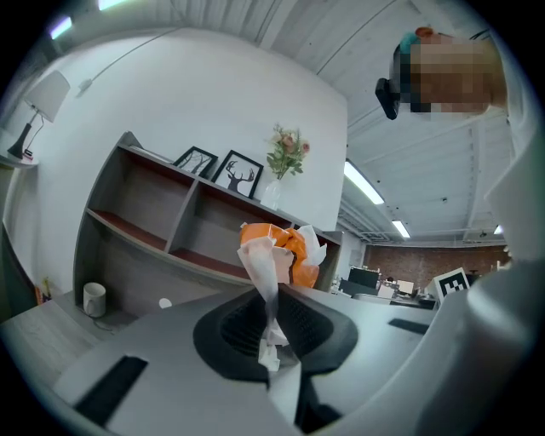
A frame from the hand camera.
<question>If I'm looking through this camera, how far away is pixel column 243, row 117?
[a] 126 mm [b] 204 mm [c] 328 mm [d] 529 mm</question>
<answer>d</answer>
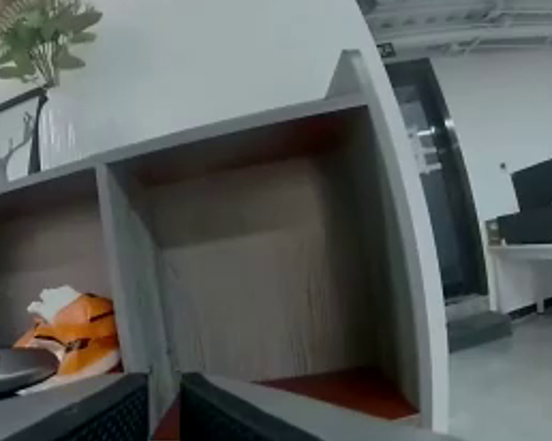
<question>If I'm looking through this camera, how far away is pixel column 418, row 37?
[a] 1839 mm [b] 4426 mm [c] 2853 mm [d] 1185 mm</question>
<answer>c</answer>
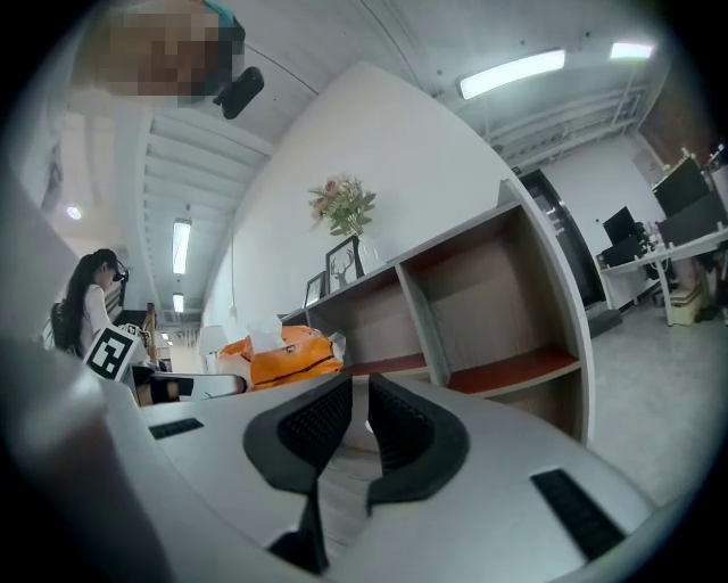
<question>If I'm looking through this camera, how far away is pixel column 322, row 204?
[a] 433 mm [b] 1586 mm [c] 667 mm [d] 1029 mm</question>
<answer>a</answer>
